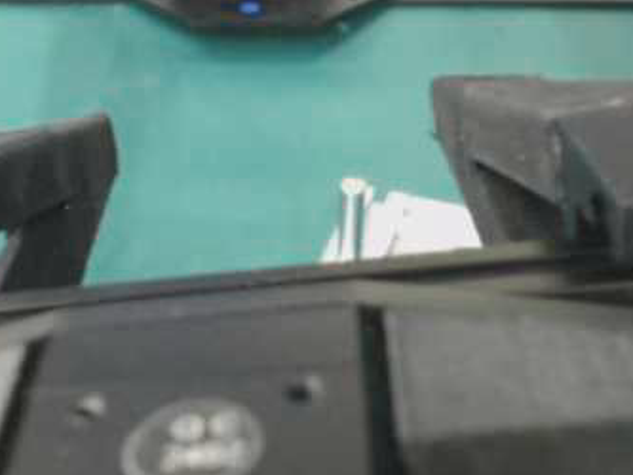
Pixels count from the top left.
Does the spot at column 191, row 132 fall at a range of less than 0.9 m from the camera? Yes.
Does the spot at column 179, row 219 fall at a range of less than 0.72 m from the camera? Yes.
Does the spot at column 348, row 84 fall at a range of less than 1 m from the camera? Yes.
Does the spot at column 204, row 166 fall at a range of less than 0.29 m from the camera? No.
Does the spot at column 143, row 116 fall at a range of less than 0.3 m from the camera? No.
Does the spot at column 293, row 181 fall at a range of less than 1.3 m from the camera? Yes.
